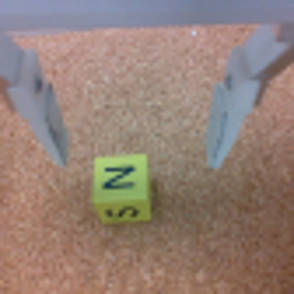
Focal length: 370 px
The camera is 9 inches above the table.
